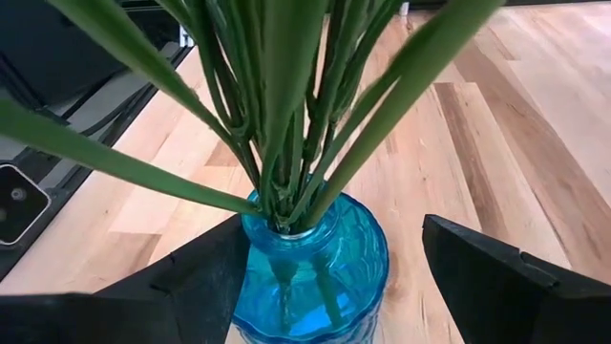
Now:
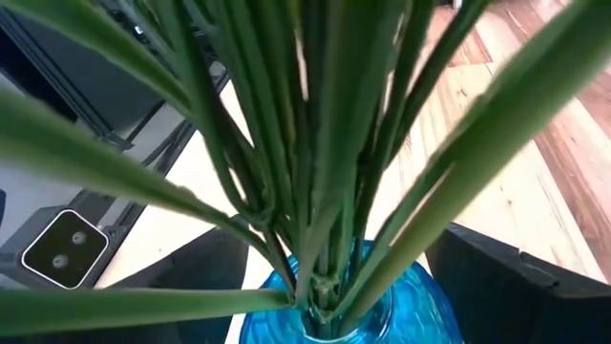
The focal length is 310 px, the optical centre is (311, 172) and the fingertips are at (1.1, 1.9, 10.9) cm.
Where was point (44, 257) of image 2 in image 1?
out of view
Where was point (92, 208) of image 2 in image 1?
[32, 168]
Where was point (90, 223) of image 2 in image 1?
[31, 181]
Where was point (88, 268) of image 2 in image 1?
[27, 225]
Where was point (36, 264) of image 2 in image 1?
out of view
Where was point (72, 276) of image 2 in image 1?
[9, 231]
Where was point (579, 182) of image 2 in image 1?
[478, 166]
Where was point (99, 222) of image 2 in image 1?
[40, 183]
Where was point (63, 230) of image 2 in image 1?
[3, 183]
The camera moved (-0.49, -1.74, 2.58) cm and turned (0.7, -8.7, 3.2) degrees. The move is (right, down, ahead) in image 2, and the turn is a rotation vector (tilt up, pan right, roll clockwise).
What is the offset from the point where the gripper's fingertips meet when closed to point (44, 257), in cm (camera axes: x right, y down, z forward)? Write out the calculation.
Same point in image 1: out of view, so can't triangulate
Depth ≈ 19.4 cm
Right of the camera ≈ -17.0 cm
Down from the camera ≈ 5.4 cm
From the fingertips = (right, down, depth) − fingertips = (-17.0, 5.4, 19.4) − (1.1, 1.9, 10.9) = (-18.1, 3.5, 8.5) cm
Between the fingers? no
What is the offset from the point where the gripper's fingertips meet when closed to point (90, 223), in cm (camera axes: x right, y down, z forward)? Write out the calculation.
Same point in image 1: (31, 181)
Lens distortion: small
Without the rotation = (31, 181) rotated by (-0.7, 8.7, -3.2) degrees = (107, 196)
Shift in y = 196 − 223 = -27 px
Pixels from centre = 196 − 172 = 24 px
Depth = (focal length × move down − pixels from centre × move ahead) / shift = (310 × (-1.74) − 24 × 2.58) / (-27) = (-539.4 − 61.92) / (-27) = -601.32 / (-27) = 22.3 cm
Right of the camera ≈ -16.1 cm
Down from the camera ≈ 3.7 cm
From the fingertips = (right, down, depth) − fingertips = (-16.1, 3.7, 22.3) − (1.1, 1.9, 10.9) = (-17.2, 1.8, 11.4) cm
Between the fingers? no
